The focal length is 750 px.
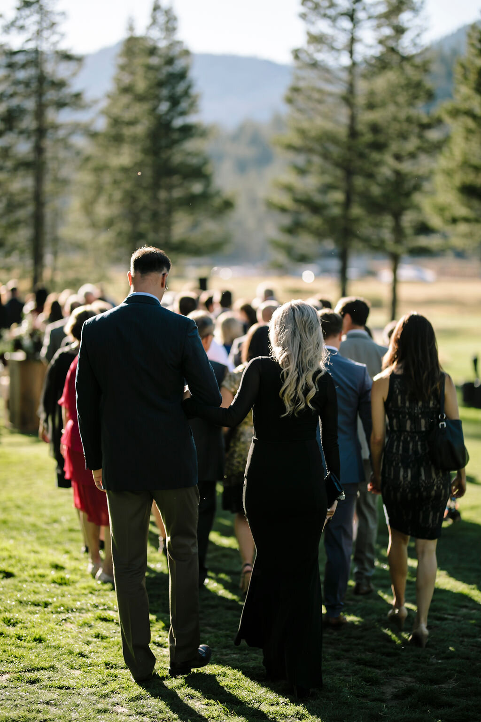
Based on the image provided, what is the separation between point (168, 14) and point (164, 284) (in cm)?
3814

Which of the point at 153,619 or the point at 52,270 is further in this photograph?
the point at 52,270

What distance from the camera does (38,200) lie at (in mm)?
33844

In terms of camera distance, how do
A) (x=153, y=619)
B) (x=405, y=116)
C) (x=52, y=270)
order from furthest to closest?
(x=52, y=270), (x=405, y=116), (x=153, y=619)

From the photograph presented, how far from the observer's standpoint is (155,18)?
37.9m

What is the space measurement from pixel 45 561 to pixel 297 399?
3.29 metres

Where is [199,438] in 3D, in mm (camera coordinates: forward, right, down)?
(5590, -308, 583)

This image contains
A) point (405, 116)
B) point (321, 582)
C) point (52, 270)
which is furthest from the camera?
point (52, 270)

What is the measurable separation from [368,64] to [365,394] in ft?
98.6

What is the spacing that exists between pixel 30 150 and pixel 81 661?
34.0m

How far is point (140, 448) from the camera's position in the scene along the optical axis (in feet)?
12.6

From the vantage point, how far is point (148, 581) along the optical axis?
5.85 metres

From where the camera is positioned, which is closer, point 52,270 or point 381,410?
point 381,410

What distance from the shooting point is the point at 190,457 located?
3.95 metres

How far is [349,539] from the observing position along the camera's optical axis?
526 centimetres

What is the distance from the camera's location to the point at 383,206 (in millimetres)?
33688

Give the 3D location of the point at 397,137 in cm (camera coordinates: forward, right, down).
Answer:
(3403, 717, -1022)

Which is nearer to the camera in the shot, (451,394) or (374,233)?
(451,394)

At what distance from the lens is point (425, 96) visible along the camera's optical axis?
3366 cm

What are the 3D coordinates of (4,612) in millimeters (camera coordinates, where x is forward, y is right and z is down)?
(4922, -1556, 1661)

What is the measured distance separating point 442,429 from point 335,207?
30630 mm

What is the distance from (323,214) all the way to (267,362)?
1230 inches

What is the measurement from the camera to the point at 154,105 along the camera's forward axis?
37344 millimetres
